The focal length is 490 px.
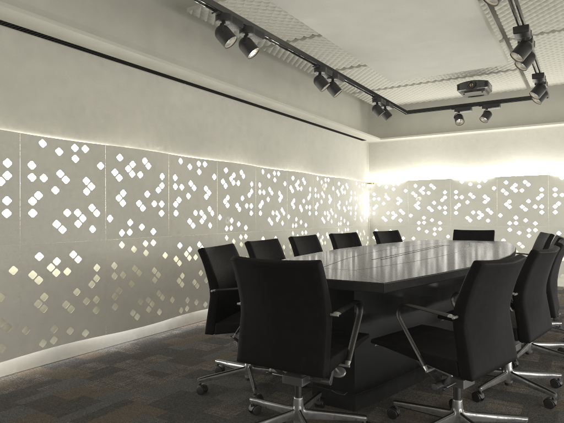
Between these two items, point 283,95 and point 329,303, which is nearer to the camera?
point 329,303

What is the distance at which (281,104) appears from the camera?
16.0ft

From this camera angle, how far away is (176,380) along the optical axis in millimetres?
2735

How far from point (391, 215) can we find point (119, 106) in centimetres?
468

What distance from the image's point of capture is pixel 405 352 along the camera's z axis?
1.99 metres

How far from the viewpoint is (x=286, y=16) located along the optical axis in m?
3.87

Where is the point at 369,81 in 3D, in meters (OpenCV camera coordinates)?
(1.04, -1.54, 5.78)

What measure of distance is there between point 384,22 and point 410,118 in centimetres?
426

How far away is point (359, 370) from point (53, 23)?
2.53 meters

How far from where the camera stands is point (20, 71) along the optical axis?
2912 millimetres

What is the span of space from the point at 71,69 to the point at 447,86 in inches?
174

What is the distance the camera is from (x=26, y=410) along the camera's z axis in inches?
91.3

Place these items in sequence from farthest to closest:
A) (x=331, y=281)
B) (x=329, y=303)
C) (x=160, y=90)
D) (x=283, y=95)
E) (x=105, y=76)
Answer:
(x=283, y=95) → (x=160, y=90) → (x=105, y=76) → (x=331, y=281) → (x=329, y=303)

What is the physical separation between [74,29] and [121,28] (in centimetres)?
69

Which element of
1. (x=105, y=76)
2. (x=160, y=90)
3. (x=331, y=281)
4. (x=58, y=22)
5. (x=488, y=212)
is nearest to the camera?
(x=331, y=281)

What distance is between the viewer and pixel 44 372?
113 inches

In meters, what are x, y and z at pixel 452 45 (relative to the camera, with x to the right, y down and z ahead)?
(1.24, -1.21, 3.56)

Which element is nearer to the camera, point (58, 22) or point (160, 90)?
point (58, 22)

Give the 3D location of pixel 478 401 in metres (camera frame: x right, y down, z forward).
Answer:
(0.96, 0.93, 2.38)

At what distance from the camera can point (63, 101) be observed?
3.15 meters

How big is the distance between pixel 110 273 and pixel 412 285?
86.1 inches

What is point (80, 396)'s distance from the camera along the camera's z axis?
2.50m

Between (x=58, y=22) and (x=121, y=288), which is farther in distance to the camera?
(x=121, y=288)
